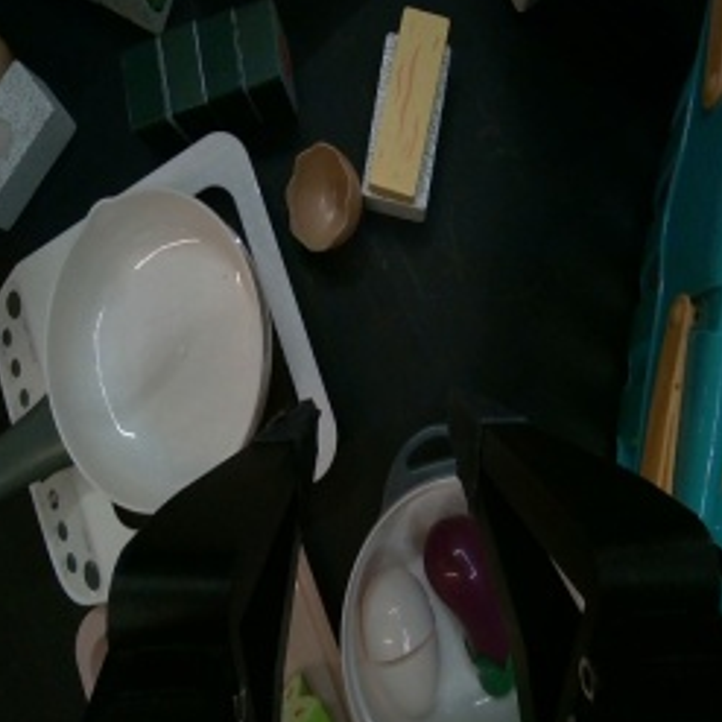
- Along the viewing direction, how far away is the white bowl at (428, 609) (cm)? Just the number.
= 24.4
- How far does the spot at pixel (542, 97) lie from the point of view of this shot (cm)? Just the number.
= 26.8
- What's the distance from my viewpoint to the spot at pixel (600, 580) (cm)? Just the number.
= 7.4
- Report the depth value at the spot at pixel (320, 171). I need it in cm. Just the number.
= 25.6
- distance camera the spot at pixel (475, 621)
I need it in cm. Just the number.
= 23.3
- Judging from the image, how far is the spot at pixel (542, 97) from the white bowl at (428, 609) (cm)? Just the number.
= 22.8
